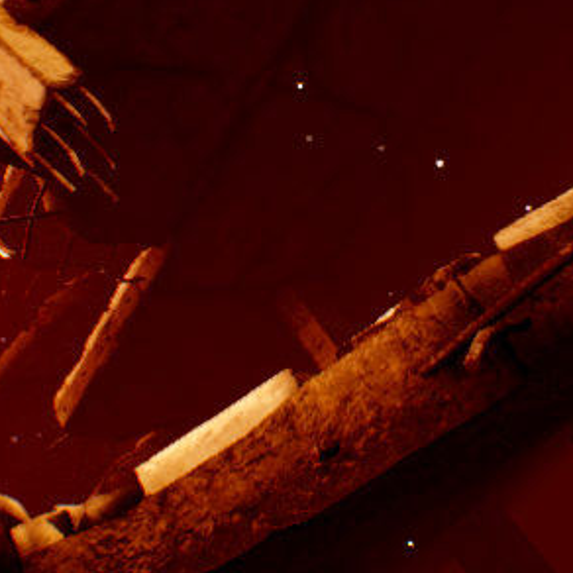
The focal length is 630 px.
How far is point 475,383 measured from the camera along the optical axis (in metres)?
1.75

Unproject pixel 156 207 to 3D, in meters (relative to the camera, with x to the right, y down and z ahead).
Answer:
(-1.10, -0.72, 5.43)

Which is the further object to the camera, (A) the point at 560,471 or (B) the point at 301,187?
(A) the point at 560,471

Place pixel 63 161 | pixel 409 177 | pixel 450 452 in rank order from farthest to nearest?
pixel 409 177, pixel 63 161, pixel 450 452

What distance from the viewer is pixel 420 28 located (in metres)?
5.83

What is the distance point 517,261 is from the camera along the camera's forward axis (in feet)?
6.02

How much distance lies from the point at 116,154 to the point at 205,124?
2.96 feet

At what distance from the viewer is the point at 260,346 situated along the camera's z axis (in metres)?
8.83

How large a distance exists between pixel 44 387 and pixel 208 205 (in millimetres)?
7350

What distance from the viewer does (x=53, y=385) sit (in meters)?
12.1

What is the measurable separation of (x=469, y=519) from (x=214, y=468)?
5.13 m

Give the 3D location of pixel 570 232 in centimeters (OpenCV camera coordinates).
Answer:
(87, -17, 186)

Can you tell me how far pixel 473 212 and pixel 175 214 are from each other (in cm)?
554

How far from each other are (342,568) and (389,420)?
2.99m

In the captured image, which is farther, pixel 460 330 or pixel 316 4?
pixel 316 4

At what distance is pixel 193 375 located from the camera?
8.38 meters

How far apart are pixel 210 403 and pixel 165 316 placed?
98.9 inches

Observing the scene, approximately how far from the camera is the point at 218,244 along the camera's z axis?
6511mm

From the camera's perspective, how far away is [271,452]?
1.91 meters

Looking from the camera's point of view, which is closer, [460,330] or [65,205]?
[460,330]

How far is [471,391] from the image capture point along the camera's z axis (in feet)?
5.74

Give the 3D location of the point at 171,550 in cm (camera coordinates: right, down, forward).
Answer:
(-29, 67, 191)

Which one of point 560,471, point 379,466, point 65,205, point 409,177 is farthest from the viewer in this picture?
point 560,471
